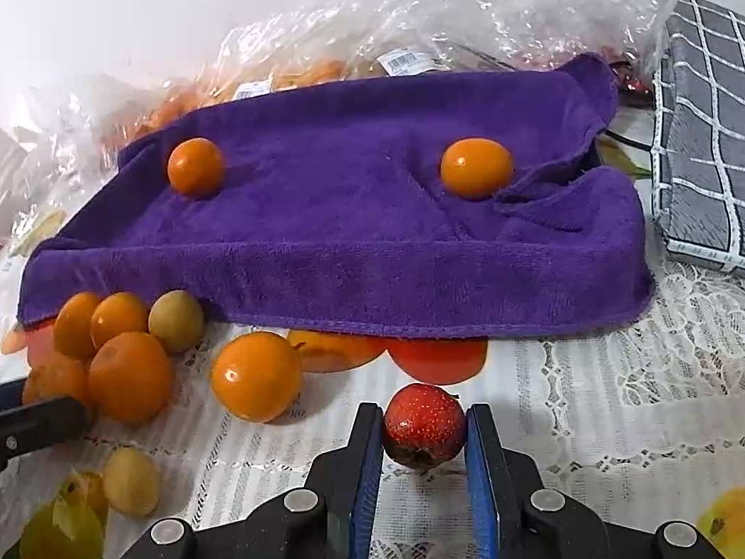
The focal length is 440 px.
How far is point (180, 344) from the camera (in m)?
0.171
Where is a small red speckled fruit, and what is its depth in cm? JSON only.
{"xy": [424, 423], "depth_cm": 10.7}
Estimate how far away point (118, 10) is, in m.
0.376
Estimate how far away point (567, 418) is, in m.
0.137
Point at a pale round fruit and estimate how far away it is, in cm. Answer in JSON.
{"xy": [175, 323], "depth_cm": 16.8}
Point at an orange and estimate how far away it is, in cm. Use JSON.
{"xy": [132, 372], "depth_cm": 14.2}
